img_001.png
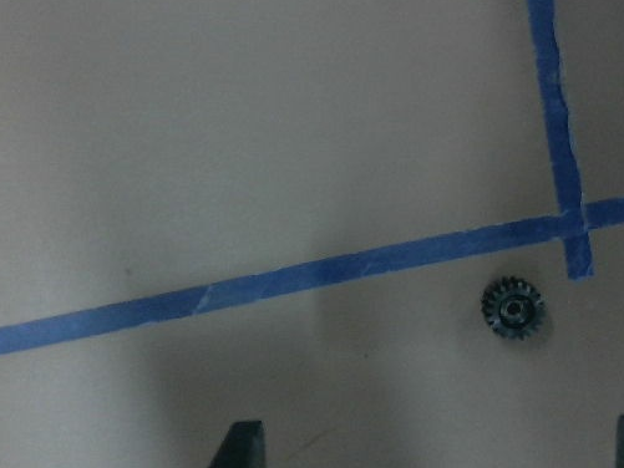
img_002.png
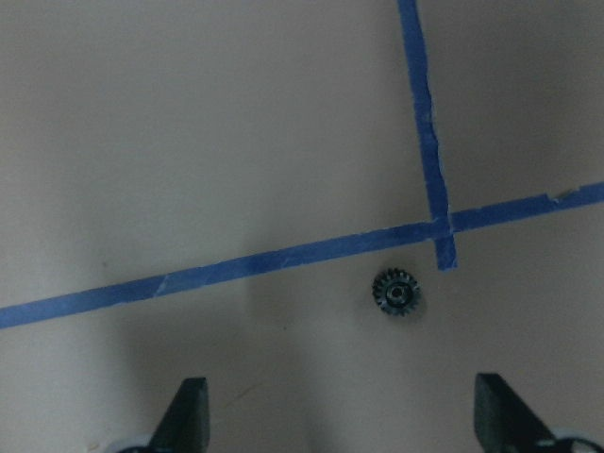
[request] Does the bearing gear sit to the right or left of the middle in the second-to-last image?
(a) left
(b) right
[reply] b
